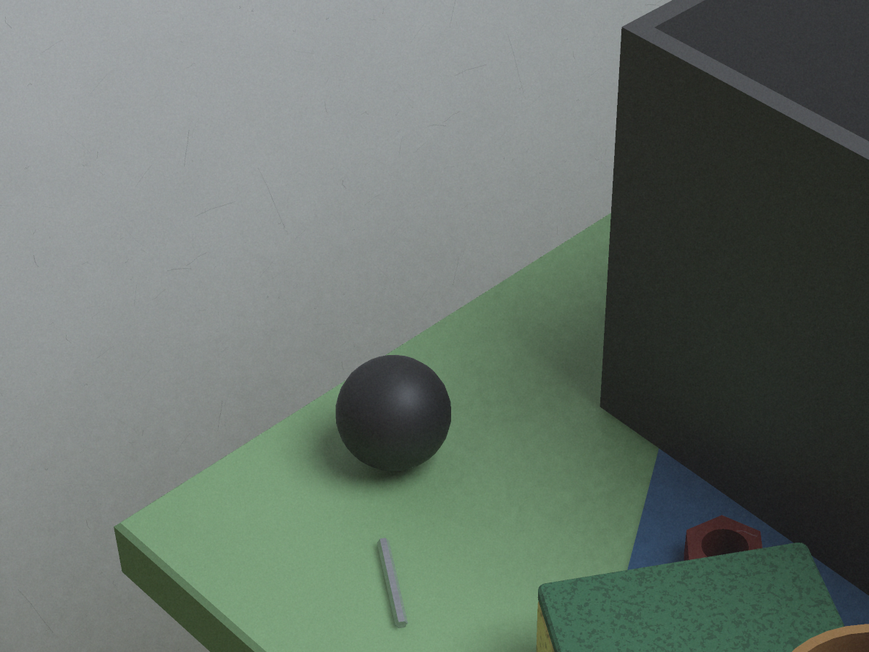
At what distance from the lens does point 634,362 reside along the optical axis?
0.695 metres

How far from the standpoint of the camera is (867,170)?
1.834ft

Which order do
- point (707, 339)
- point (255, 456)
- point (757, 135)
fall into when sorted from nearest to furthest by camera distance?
point (757, 135)
point (707, 339)
point (255, 456)

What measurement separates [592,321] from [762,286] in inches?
6.01

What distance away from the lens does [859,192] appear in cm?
56.6

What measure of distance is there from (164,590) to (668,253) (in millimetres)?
216

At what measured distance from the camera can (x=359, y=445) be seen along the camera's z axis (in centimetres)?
68.2

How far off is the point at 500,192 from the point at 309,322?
17.1 cm

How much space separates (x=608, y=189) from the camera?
1363mm

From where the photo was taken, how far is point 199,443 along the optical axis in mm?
1172

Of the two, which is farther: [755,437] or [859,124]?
[859,124]

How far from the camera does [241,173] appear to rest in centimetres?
108.1

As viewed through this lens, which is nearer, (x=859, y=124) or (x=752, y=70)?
(x=752, y=70)

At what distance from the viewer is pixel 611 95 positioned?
1.308 metres

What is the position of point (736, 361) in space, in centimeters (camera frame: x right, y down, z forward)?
(10.4, 1.2, 64.8)

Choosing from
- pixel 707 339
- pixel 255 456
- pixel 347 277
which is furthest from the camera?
pixel 347 277

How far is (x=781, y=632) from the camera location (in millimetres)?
595

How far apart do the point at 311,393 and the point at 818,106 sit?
578mm

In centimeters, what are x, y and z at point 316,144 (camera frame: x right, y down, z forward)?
(-7.0, -10.7, 111.4)

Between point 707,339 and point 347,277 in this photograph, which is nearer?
point 707,339

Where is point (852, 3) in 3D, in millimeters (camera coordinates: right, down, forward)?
(153, -118, 692)

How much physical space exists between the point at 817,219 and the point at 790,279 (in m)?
0.029

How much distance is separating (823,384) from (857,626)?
103mm
